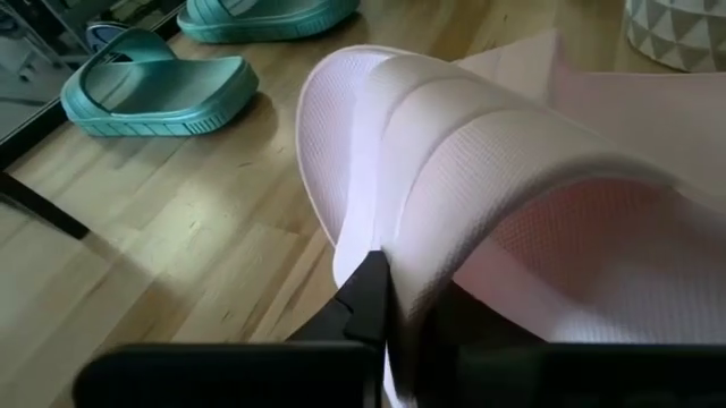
Query: What's the distance from my viewpoint to the surface at (640, 67)? Reply in plain English.
Result: Roughly 8.8 inches from the viewpoint.
Query: Estimate the real-world distance between the surface at (174, 240) and the surface at (412, 103). Reply in plain English.
Result: About 7.9 inches apart.
Query: what depth is the surface at (259, 303) at
Reply in plain English.
Result: Estimated at 7.5 inches.
Query: what depth is the surface at (174, 240) at
Reply in plain English.
Result: It's roughly 9.5 inches from the lens.
Query: How far from the camera would you say the surface at (412, 103) is? Reply in plain English.
Result: Around 4.2 inches.
Query: the depth at the surface at (255, 64)? Reply in plain English.
Result: That's 15.2 inches.
Query: What's the z-distance of the surface at (627, 117) from the camera? Reply in plain English.
Result: About 7.7 inches from the camera.
Query: What depth would a depth sensor at the camera report for the surface at (254, 161)? Reply in plain English.
Result: Somewhere near 10.7 inches.
